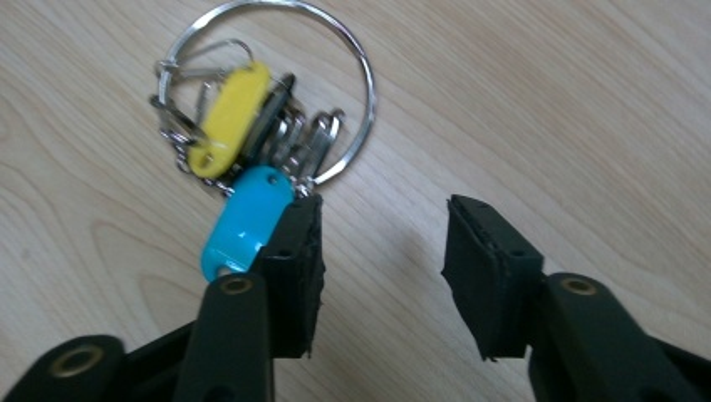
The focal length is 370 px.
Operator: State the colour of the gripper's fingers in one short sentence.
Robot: The gripper's fingers are black.
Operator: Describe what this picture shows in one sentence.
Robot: A black two-fingered gripper is open above a light wood-grain surface, near a large metal ring holding yellow and blue tags, chains and other small items.
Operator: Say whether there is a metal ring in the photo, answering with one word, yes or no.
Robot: Yes
Operator: If I'm looking through this camera, how far away is the point seen at (252, 141)? Answer in a sentence.
Robot: Measured from the camera, the point seen at (252, 141) is 130 millimeters away.
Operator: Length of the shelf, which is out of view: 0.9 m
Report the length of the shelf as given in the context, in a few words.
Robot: 0.9 m
